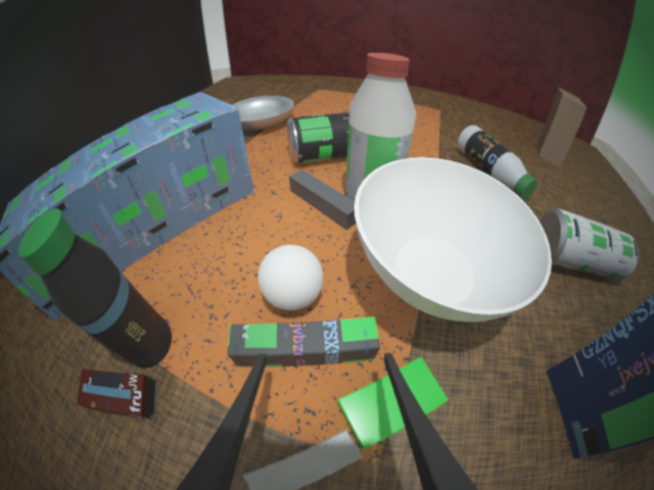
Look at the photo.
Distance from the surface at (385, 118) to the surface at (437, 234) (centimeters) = 11
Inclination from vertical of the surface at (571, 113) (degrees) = 0
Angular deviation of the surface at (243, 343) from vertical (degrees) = 90
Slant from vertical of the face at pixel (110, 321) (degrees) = 0
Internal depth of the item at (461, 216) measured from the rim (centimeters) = 6
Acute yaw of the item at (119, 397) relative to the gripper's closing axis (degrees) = 8
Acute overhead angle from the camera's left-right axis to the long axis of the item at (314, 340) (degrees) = 4
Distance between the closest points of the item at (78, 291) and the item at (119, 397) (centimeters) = 1
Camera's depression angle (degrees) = 49
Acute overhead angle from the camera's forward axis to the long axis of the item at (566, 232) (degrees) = 77
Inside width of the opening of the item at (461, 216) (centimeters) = 13
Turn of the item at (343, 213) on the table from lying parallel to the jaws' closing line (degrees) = 46
